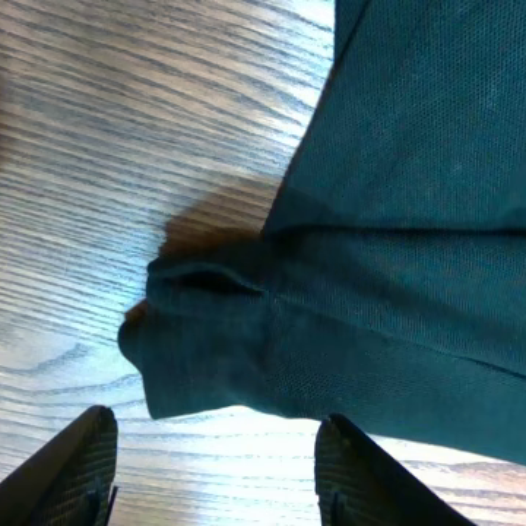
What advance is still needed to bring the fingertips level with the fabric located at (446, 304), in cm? about 5.8 cm
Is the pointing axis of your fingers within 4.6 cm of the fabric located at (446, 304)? no
